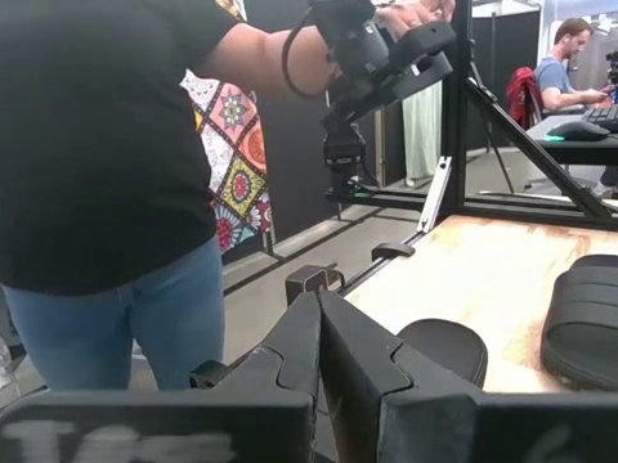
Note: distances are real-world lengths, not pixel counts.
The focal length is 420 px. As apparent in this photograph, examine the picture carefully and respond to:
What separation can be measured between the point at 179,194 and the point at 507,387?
0.447 metres

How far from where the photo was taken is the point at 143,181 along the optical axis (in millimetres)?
526

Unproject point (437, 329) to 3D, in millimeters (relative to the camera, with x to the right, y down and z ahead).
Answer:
(119, 92, 399)

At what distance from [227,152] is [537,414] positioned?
267.9 cm

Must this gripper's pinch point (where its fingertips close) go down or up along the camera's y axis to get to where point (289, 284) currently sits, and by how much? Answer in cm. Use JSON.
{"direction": "down", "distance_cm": 4.1}

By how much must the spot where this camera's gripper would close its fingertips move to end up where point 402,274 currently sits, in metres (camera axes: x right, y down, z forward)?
(0.124, 0.040, 0.470)

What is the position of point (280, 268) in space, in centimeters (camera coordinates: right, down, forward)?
(-19.9, 24.6, 280.0)

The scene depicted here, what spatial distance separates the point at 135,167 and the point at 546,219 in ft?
2.116

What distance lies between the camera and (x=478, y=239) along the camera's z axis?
0.671 meters

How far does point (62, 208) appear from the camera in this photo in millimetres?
480

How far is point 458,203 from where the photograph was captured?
2.604 ft

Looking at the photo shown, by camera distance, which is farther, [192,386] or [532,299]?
[532,299]

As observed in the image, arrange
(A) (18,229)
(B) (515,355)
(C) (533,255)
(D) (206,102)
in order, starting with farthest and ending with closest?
(D) (206,102), (C) (533,255), (A) (18,229), (B) (515,355)

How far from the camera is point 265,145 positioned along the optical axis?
2.892 m

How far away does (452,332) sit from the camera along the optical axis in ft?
1.286

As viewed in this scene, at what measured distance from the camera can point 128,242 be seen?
0.535m

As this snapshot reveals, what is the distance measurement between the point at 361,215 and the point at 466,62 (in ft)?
10.063

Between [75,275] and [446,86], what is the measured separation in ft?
2.150

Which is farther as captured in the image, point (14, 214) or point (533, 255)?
point (533, 255)

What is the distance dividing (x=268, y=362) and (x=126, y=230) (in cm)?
51.9

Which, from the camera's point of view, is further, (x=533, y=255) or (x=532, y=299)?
(x=533, y=255)

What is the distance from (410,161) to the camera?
15.494 feet

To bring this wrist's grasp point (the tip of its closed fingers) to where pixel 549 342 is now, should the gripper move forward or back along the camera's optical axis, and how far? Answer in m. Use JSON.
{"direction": "forward", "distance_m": 0.266}

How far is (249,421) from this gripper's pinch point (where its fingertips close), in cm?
7.5

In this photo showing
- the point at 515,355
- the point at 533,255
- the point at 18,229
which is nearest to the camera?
the point at 515,355

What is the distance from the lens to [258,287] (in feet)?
8.342

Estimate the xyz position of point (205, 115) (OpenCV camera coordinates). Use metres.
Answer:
(-0.620, -0.695, 2.451)
